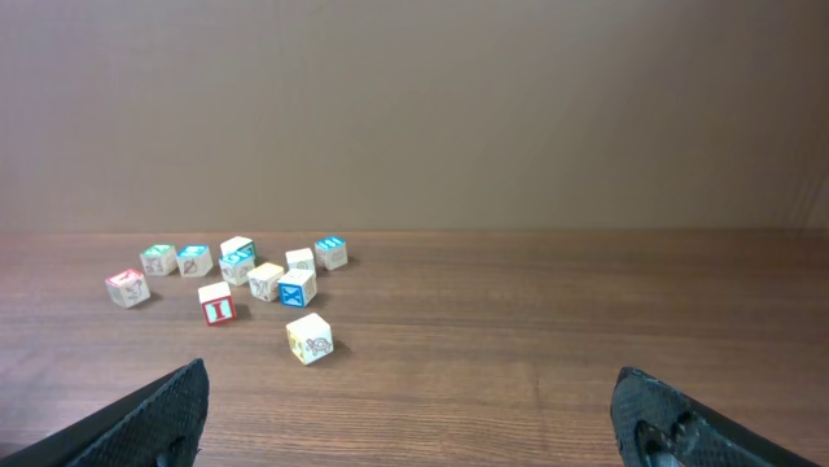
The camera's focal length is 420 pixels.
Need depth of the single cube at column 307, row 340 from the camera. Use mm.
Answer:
369 mm
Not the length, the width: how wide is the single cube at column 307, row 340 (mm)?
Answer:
41 mm
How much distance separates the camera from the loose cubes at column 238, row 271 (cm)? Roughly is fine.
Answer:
50 cm
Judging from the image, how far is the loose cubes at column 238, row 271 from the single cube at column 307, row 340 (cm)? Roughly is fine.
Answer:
18 cm
